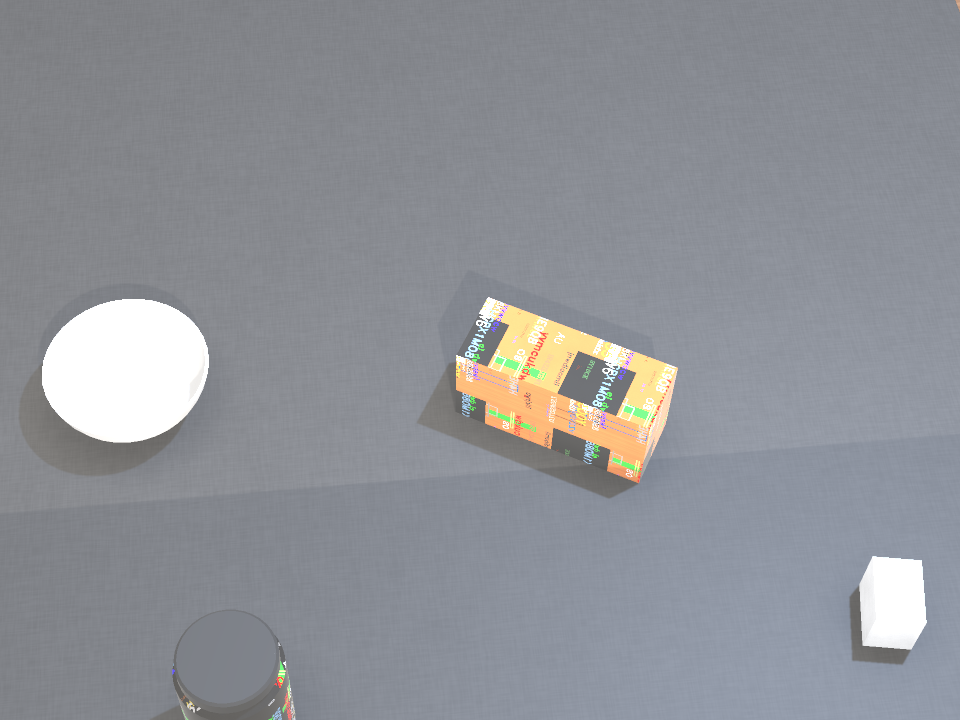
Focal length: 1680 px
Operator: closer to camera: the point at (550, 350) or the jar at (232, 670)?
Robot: jar at (232, 670)
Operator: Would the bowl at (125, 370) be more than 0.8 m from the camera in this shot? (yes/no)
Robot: Yes
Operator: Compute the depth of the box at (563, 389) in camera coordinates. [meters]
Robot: 1.33
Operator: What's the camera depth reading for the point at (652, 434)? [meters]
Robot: 1.35
